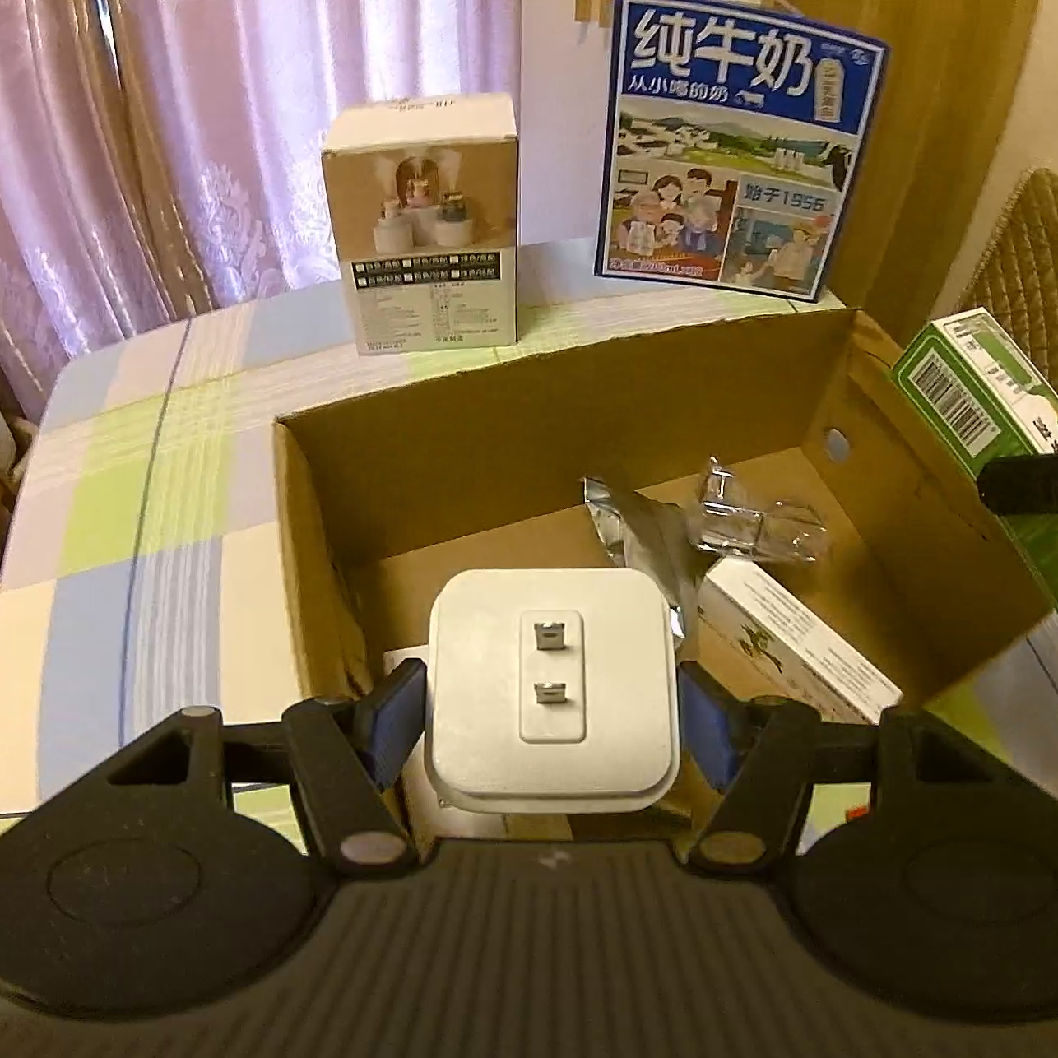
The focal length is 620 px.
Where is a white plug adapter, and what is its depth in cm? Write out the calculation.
Location: (554, 711)
Opposite edges: (428, 692), (675, 690)
Size in the image = sqrt((675 - 428)^2 + (692 - 690)^2) = 247 px
True size: about 5.5 cm
Depth = focal length * true size / size in the image = 620 * 5.5 / 247 = 13.8 cm
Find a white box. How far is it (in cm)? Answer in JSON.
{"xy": [805, 659], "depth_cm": 29.2}
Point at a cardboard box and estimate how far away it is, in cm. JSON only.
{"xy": [421, 179], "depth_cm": 35.7}
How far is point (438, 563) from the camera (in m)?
0.36
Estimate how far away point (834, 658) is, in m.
0.29
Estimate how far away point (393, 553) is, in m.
0.36
